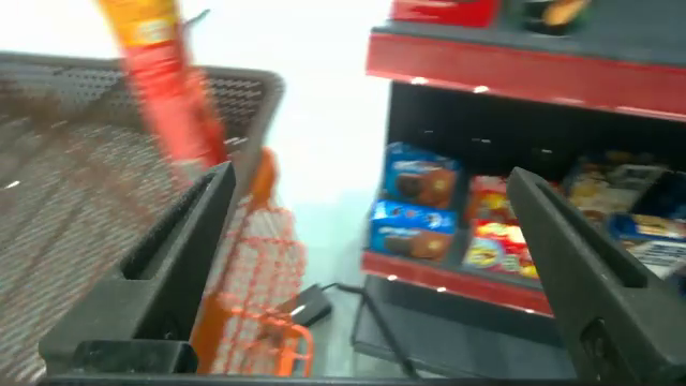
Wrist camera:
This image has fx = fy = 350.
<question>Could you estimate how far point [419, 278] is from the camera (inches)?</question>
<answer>Its depth is about 24.4in.</answer>
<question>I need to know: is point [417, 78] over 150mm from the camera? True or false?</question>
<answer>true</answer>
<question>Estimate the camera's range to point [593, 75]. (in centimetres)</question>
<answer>Point [593, 75] sits about 32.2cm away.</answer>
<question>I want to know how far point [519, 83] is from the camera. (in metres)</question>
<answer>It's 0.338m away.</answer>
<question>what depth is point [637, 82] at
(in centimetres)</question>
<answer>Depth: 31.6cm.</answer>
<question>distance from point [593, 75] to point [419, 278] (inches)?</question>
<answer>The distance is about 15.9in.</answer>
